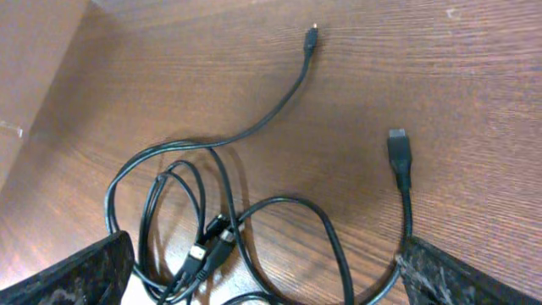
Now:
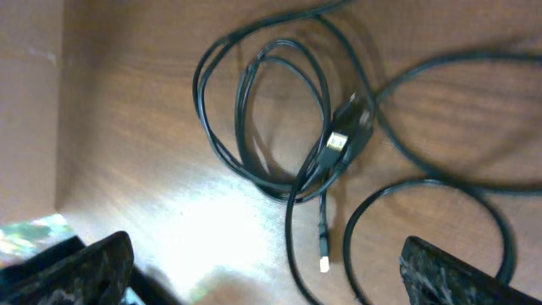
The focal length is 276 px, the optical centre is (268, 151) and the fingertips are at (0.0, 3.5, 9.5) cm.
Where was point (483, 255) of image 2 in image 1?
out of view
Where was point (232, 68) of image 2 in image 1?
[153, 173]
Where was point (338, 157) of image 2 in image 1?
[199, 266]
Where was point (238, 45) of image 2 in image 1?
[160, 156]
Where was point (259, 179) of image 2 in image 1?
[145, 278]
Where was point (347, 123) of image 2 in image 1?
[210, 238]
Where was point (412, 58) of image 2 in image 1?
[265, 192]
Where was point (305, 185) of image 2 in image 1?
[176, 287]
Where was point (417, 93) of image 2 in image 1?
[265, 221]
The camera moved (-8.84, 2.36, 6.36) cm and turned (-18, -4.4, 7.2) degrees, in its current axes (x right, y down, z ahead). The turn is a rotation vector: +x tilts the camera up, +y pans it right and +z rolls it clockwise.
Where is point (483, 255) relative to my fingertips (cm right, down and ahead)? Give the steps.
Same point in image 1: out of view, so can't triangulate
Depth by eye ~ 17.7 cm
Right of the camera ~ 14.0 cm
Down from the camera ~ 6.8 cm
Offset = (right, down, depth) - fingertips = (14.0, 6.8, 17.7) - (0.0, 3.5, 9.5) = (14.0, 3.3, 8.2) cm
Between the fingers? no
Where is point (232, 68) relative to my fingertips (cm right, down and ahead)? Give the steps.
Same point in image 1: (153, 173)
Lens distortion: small
Corrected for the turn = (153, 173) rotated by (18, 4.4, -7.2) degrees = (174, 99)
Disparity in x = 174 - 232 = -58 px
Pixels from centre = 174 - 268 = -94 px
Depth = (focal length * move right - pixels from centre * move ahead) / disparity = (276 * (-8.84) - (-94) * 6.36) / (-58) = (-2439.84 - (-597.84)) / (-58) = -1842 / (-58) = 31.8 cm
Right of the camera = (x - centre x) * depth / focal length = (232 - 268) * 31.8 / 276 = -4.1 cm
Down from the camera = (y - centre y) * depth / focal length = (68 - 151) * 31.8 / 276 = -9.6 cm
Offset = (right, down, depth) - fingertips = (-4.1, -9.6, 31.8) - (0.0, 3.5, 9.5) = (-4.1, -13.1, 22.3) cm
Between the fingers? no
